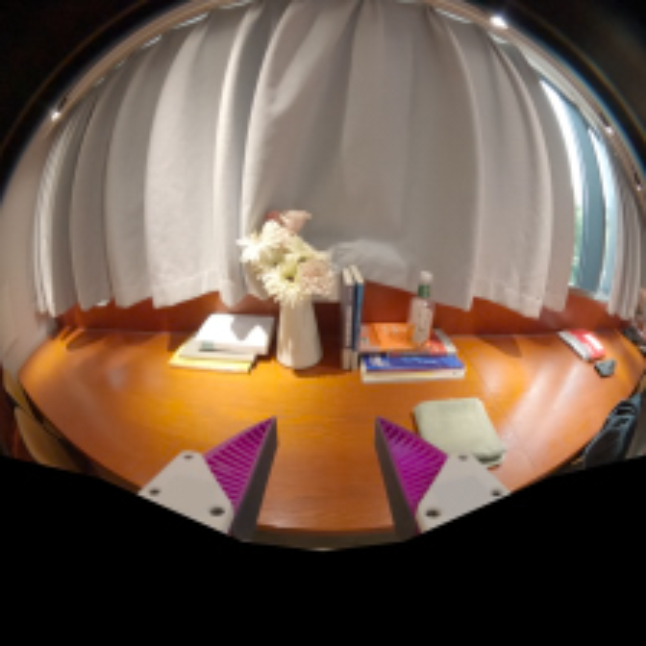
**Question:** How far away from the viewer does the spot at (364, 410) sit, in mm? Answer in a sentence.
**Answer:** The estimated depth of the spot at (364, 410) from the camera is 533 mm.

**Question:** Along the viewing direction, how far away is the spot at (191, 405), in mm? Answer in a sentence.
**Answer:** Relative to the camera, the spot at (191, 405) sits at a depth of 535 mm.

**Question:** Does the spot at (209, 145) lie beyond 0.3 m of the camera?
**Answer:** Yes.

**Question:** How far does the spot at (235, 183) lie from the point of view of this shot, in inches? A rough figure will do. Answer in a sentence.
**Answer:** The distance from the camera to the spot at (235, 183) is 20 in.

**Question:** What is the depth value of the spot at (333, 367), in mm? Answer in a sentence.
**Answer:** Seen from the camera, the spot at (333, 367) lies at a depth of 679 mm.

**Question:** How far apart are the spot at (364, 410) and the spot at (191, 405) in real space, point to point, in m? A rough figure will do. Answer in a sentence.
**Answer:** Measured in 3D, the distance from the spot at (364, 410) to the spot at (191, 405) is 0.42 m.

